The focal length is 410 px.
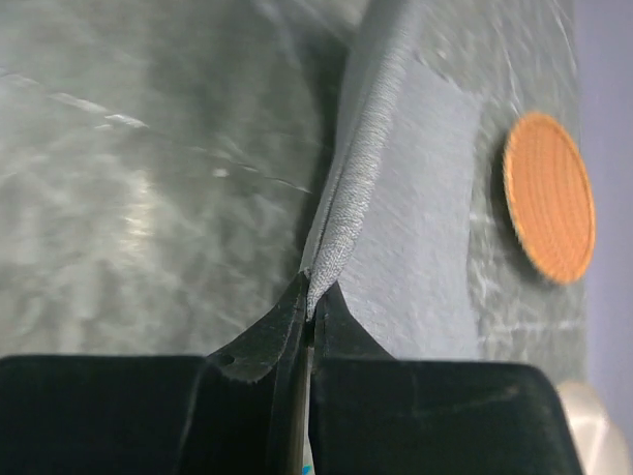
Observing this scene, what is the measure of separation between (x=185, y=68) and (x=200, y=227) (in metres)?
0.088

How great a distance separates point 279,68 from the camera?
262 millimetres

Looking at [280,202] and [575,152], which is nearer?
[280,202]

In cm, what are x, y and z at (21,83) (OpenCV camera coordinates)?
(-13.1, -6.8, 18.1)

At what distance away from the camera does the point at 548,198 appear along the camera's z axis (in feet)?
1.380

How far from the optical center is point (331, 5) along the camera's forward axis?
29.8 cm

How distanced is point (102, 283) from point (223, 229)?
0.066 m

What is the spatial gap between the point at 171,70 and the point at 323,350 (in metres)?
0.195

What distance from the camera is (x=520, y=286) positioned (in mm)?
390

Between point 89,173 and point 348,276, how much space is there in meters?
0.160

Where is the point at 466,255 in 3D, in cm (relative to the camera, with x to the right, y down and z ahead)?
(13.0, 1.5, 34.8)

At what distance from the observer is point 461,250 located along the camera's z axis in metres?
0.344

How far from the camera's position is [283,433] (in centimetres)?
6.1

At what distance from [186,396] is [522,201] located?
416 millimetres

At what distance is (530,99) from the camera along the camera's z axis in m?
0.454

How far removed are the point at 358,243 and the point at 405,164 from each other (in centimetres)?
8.4

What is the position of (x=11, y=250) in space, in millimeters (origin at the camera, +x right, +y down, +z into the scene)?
(-129, 6, 174)

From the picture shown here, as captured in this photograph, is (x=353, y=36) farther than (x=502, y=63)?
No

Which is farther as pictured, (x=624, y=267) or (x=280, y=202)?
(x=624, y=267)

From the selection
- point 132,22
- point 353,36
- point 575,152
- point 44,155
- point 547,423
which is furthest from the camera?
point 575,152

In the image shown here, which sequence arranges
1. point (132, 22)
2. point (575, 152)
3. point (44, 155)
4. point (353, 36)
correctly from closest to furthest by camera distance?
point (44, 155)
point (132, 22)
point (353, 36)
point (575, 152)

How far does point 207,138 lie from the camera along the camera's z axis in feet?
0.741

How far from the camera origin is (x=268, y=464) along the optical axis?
63 millimetres
